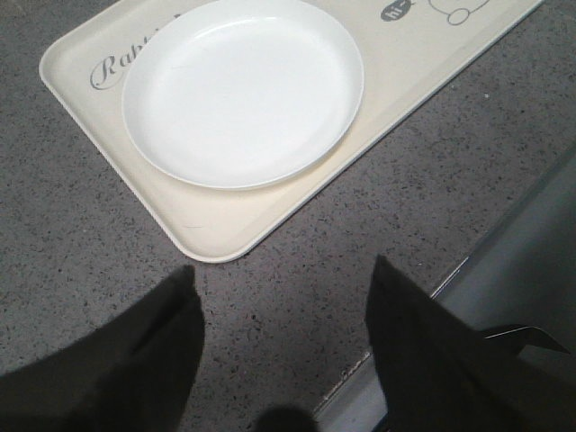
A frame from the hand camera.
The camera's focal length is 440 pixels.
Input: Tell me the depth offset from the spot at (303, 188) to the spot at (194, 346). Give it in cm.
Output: -20.2 cm
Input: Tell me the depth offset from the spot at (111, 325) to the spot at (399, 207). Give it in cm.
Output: 21.2 cm
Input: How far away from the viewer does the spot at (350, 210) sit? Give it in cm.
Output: 29.9 cm
